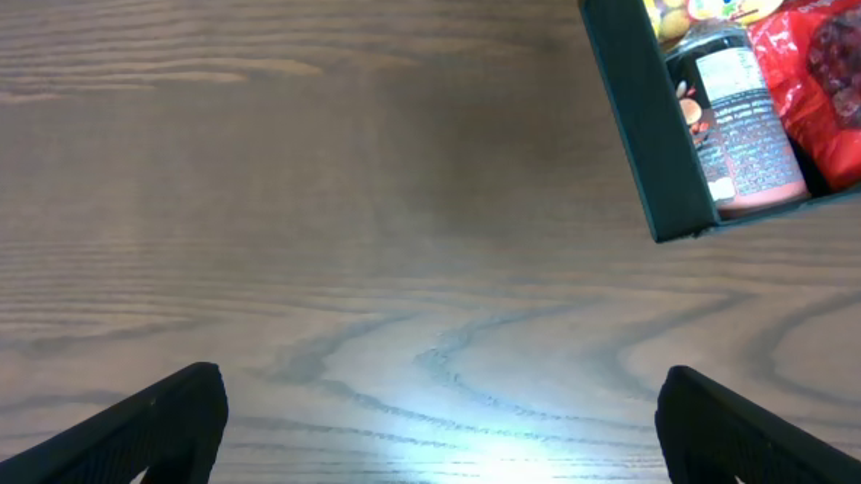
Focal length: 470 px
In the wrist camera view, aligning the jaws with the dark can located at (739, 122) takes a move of 16.1 cm to the right and 1.0 cm up.
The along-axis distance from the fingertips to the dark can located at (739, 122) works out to 17.6 cm.
